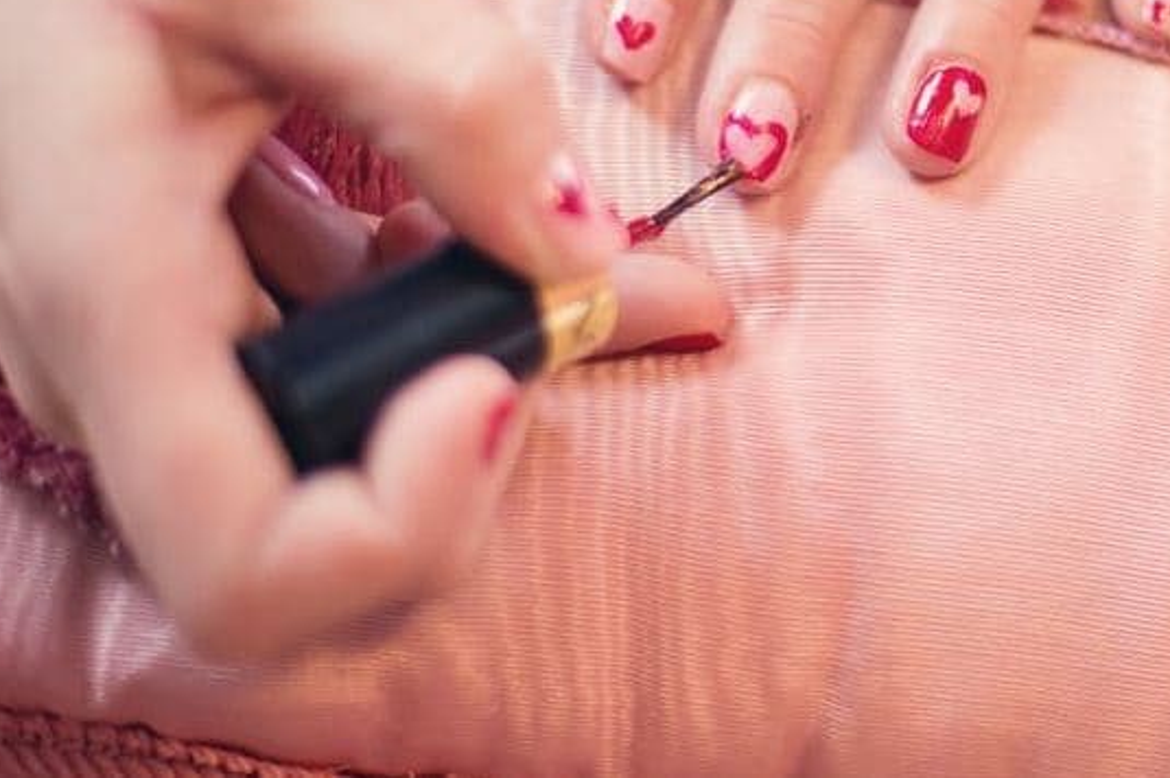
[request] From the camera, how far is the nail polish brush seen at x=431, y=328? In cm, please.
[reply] 40.8cm or so.
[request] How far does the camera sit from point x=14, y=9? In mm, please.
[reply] About 406mm.
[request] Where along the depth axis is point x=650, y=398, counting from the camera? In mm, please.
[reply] About 495mm from the camera.
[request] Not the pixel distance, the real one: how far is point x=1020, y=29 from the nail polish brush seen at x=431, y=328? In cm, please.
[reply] Looks like 16.6cm.
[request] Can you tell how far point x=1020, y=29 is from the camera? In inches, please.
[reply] Looks like 21.2in.
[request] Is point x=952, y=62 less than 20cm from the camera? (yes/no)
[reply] No.
